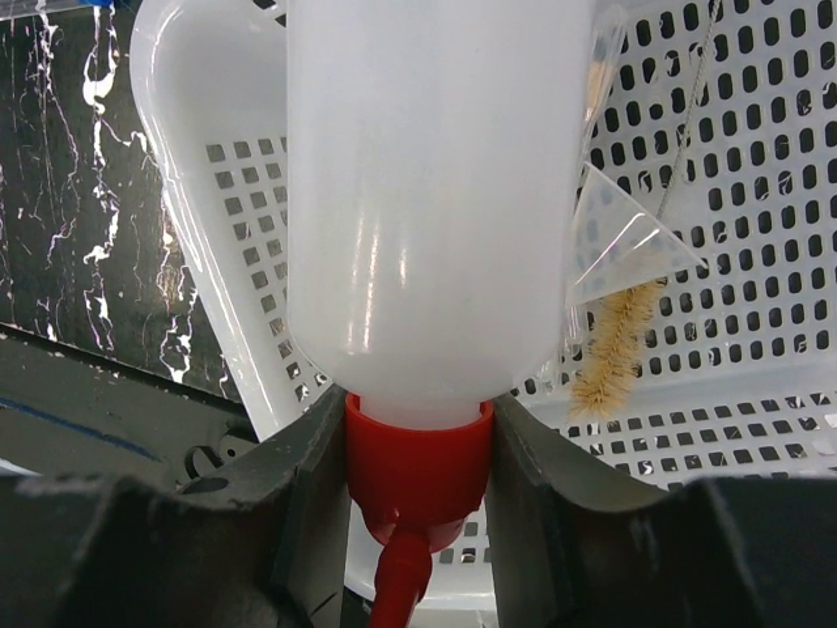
What is the current distance between the fingertips and the tan bristle brush at (617, 351)?
=> From the fingertips, the distance to the tan bristle brush at (617, 351) comes to 141 millimetres.
Estimate the distance from the fingertips to the white squeeze bottle at (421, 196).
=> Measured at the fingertips, my distance to the white squeeze bottle at (421, 196) is 80 millimetres.
